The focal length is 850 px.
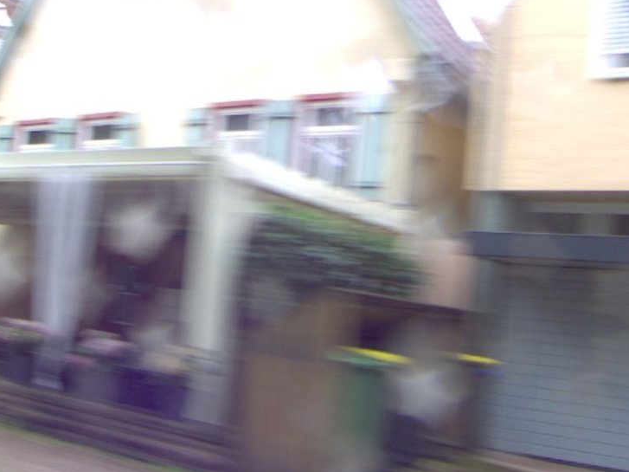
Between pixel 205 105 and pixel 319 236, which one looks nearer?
pixel 319 236

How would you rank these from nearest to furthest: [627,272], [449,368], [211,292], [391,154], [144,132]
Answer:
[211,292], [449,368], [627,272], [391,154], [144,132]

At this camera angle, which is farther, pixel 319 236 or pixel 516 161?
pixel 516 161

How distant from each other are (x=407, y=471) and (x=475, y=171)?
6.25 metres

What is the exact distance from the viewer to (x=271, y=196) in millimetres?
7812

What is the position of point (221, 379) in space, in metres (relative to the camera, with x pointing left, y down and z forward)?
(0.78, 1.16, 7.08)

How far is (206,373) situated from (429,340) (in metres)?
3.08

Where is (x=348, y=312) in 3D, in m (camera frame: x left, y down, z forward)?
(-0.25, 0.57, 6.77)

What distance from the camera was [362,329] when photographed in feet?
25.3

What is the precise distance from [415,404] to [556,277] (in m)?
3.14

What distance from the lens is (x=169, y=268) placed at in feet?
39.3

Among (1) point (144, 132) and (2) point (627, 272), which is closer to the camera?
(2) point (627, 272)

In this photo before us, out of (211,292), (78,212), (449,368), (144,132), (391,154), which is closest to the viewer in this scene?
(211,292)

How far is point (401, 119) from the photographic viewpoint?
36.4 feet

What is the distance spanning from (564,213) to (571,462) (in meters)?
2.87

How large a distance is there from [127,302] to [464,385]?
5.51 metres

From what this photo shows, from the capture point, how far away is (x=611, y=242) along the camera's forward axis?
885cm

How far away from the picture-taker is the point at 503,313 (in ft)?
34.3

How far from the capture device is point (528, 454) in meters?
10.2

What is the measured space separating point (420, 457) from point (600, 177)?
383 cm

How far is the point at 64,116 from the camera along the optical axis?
45.9ft

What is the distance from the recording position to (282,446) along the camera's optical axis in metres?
6.24

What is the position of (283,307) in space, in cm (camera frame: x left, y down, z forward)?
(27, 58, 720)
